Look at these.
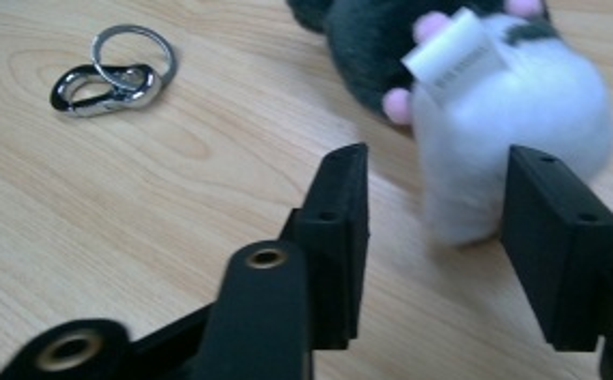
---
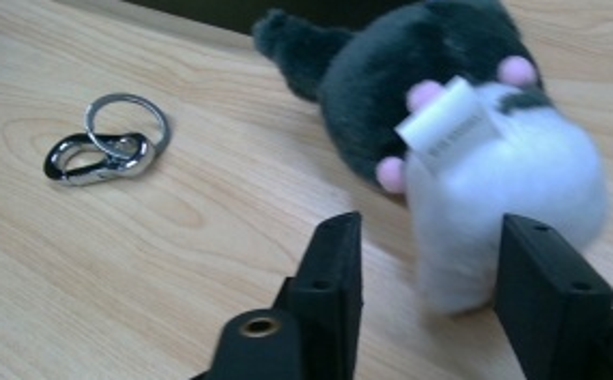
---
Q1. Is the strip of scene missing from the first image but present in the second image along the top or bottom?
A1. top

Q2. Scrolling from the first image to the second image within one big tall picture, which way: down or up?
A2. up

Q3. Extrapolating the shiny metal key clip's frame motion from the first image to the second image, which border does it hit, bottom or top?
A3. bottom

